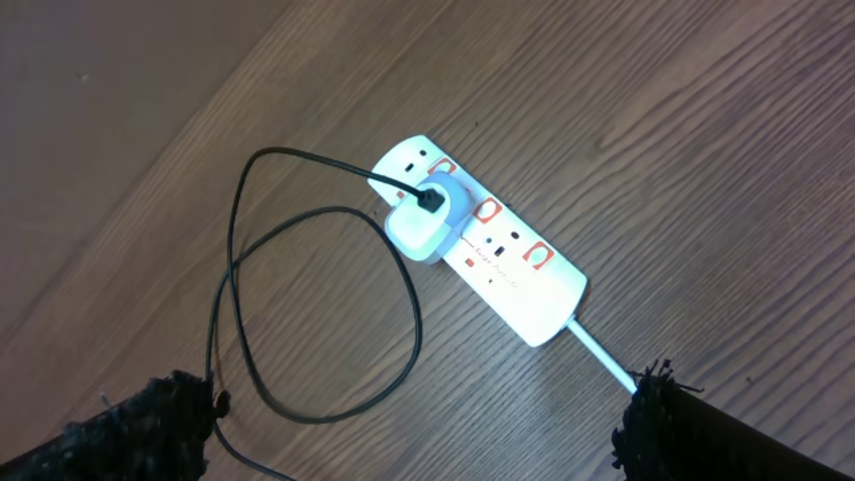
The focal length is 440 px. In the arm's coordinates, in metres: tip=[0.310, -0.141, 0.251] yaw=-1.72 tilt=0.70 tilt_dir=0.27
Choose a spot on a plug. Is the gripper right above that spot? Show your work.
Plug: pixel (425, 221)
Spot straight below the gripper: (530, 347)
Offset right in the image: about -0.071 m
Offset up in the image: about 0.093 m
Image right, in the arm's axes = (cos(yaw), sin(yaw)) = (cos(-1.72), sin(-1.72)) = (-0.149, -0.989)
Image up, in the arm's axes = (-sin(yaw), cos(yaw)) = (0.989, -0.149)
Move = offset right * image right + offset up * image up = -0.071 * (-0.149, -0.989) + 0.093 * (0.989, -0.149) = (0.103, 0.056) m
New position = tip + move = (0.310, -0.141) + (0.103, 0.056) = (0.413, -0.085) m
Length of the move = sqrt(0.103^2 + 0.056^2) = 0.117 m
Lined up (within 0.02 m)? 0.117 >= 0.02, so no
